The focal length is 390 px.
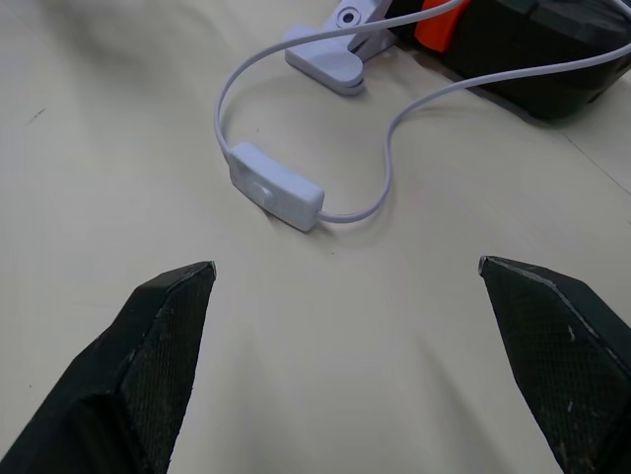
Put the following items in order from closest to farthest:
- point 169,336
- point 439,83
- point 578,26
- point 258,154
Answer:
point 169,336 → point 258,154 → point 578,26 → point 439,83

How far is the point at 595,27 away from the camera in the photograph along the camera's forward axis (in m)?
0.242

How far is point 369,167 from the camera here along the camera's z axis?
246 millimetres

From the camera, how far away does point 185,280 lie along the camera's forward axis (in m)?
0.083

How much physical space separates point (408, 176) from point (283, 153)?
0.263 feet

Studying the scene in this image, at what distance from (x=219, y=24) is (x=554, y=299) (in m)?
0.333

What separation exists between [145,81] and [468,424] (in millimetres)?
278

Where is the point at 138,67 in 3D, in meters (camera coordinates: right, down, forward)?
(-0.122, -0.120, 0.273)

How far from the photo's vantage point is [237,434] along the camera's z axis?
13.4 centimetres

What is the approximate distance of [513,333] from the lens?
86 mm

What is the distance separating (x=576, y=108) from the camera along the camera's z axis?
0.938 ft

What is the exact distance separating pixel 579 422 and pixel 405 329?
0.120m

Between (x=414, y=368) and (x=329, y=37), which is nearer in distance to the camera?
(x=414, y=368)

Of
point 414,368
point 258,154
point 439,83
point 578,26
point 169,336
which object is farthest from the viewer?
point 439,83

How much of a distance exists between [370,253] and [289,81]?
15.5cm

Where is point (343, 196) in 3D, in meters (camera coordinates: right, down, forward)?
(0.020, -0.024, 0.230)

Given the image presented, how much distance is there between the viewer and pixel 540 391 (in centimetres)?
7.5

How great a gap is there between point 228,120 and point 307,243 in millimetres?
105

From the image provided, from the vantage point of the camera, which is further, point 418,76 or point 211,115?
point 418,76

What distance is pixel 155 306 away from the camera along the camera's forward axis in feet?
0.231

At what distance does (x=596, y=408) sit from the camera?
0.061 meters

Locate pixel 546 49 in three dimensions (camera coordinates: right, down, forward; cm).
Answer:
(15.9, -12.6, 25.9)
